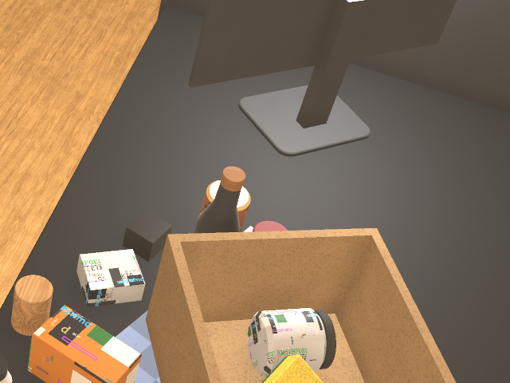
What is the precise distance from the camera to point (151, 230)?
130.6 cm

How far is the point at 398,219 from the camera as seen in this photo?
1.530 m

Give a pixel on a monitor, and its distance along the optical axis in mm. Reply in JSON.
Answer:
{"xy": [304, 43], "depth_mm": 1518}

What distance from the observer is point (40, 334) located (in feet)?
3.533

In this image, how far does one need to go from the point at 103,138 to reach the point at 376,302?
1.850ft

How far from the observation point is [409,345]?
112.8 cm

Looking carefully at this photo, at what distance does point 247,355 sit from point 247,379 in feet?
0.132

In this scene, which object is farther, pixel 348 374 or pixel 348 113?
pixel 348 113

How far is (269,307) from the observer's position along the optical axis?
4.156 feet

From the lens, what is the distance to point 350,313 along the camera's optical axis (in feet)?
4.191

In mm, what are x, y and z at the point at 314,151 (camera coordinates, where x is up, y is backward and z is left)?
(73, -1609, -108)

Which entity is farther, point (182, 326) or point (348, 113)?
point (348, 113)

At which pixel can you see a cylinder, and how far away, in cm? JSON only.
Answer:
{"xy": [31, 304], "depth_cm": 112.1}

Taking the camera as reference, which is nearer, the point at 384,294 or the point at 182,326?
the point at 182,326

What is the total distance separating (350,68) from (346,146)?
0.900 feet

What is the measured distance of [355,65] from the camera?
187.2 centimetres

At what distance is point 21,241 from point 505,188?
1391 mm

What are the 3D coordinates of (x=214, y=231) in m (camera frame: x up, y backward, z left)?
(-0.053, -1.177, 0.053)

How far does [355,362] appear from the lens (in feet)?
4.141
